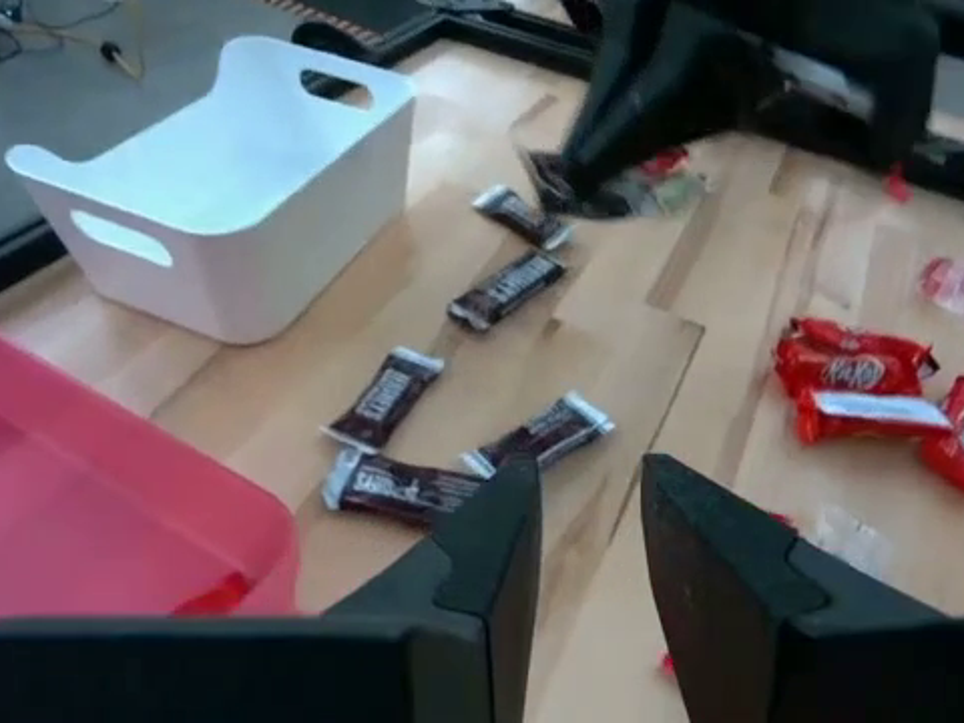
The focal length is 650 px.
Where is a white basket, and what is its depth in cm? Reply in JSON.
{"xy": [221, 211], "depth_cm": 42.4}
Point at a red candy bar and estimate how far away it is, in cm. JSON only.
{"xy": [958, 454], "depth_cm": 33.7}
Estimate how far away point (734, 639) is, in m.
0.070
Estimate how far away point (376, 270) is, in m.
0.407
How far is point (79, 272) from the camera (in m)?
0.379
